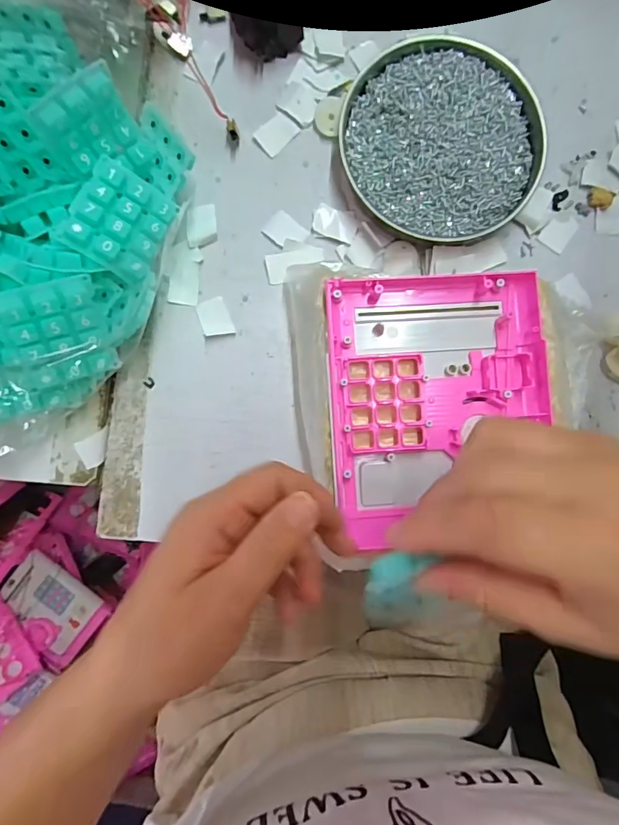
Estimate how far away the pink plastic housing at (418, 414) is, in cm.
28.3
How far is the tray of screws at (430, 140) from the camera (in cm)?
30.9
